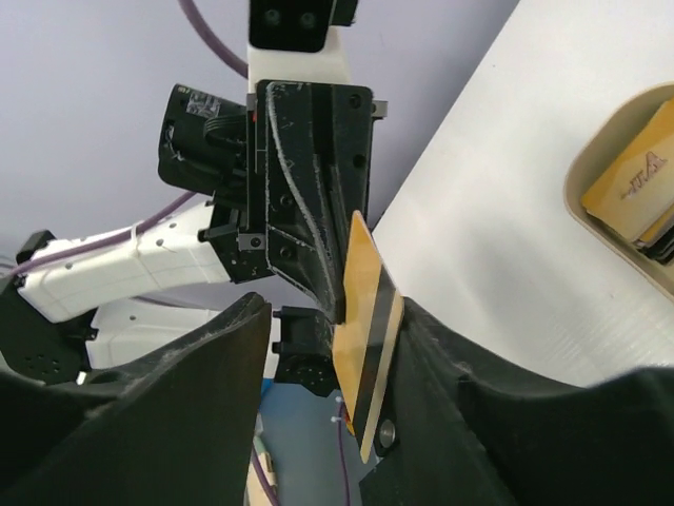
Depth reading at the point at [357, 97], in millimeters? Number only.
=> 217
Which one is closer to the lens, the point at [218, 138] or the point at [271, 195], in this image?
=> point at [271, 195]
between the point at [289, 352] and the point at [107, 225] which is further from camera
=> point at [107, 225]
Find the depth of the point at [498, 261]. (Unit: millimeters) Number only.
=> 404
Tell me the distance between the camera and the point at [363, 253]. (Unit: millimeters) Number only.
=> 151
